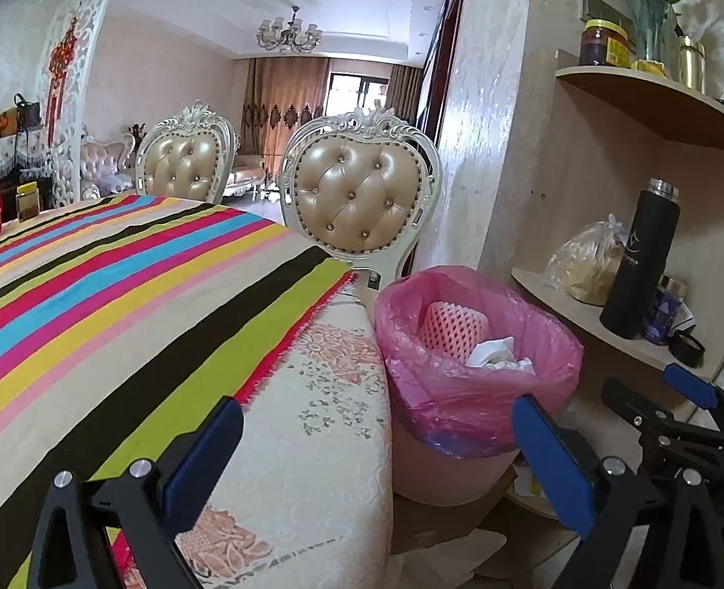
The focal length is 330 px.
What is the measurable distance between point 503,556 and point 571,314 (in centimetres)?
52.3

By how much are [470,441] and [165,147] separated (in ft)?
5.028

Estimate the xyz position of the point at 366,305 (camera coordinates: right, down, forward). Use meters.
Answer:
(0.005, 0.013, 0.379)

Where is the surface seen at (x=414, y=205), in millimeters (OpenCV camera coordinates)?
(164, -286, 1007)

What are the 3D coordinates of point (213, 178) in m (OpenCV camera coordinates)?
(-0.605, -0.474, 1.170)

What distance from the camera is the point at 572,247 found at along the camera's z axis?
42.9 cm

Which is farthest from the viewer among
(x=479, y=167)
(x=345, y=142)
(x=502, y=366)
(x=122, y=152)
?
(x=122, y=152)

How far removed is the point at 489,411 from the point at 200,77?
5.351 m

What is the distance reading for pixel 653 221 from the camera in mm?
274

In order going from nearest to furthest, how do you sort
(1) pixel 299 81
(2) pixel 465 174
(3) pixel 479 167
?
(3) pixel 479 167 → (2) pixel 465 174 → (1) pixel 299 81

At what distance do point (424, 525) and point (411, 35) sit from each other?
450.4 centimetres

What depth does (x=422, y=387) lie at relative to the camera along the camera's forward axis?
0.840 feet

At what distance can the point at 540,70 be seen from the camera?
0.381m

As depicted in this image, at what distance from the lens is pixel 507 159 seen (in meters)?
0.469

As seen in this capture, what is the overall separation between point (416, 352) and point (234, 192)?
4.195 metres

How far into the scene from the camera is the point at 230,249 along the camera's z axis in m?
0.480

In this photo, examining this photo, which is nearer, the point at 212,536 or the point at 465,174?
the point at 212,536

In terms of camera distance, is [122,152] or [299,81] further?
[299,81]

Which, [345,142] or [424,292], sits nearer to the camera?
[424,292]

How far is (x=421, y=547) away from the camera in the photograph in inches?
17.00

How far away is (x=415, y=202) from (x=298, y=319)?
0.786 metres

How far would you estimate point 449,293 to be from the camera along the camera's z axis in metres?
0.432

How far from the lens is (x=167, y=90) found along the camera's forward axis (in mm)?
3061
